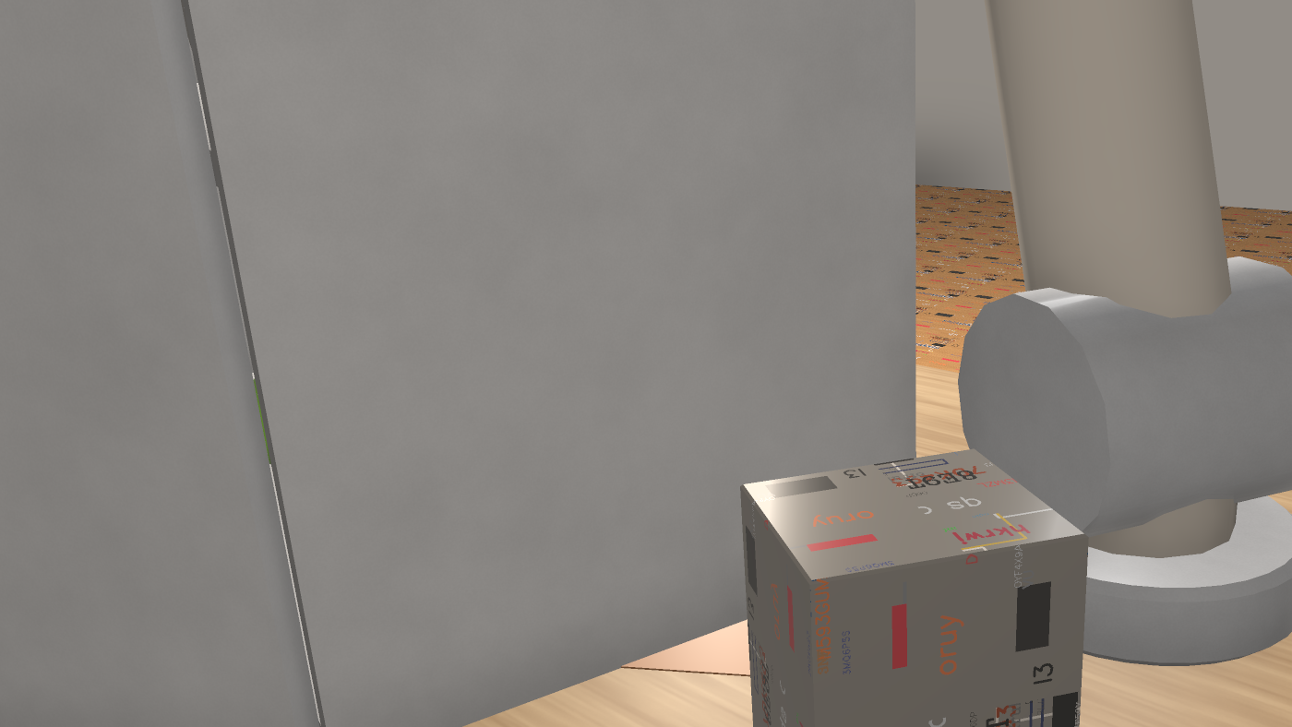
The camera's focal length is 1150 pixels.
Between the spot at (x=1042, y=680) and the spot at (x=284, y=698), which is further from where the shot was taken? spot at (x=284, y=698)
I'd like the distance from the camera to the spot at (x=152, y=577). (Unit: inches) 16.0
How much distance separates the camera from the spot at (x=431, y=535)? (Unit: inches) 16.7
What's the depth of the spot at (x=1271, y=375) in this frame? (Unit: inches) 17.4
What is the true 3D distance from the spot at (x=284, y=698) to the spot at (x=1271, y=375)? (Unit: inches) 15.3
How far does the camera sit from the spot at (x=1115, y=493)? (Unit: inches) 17.0
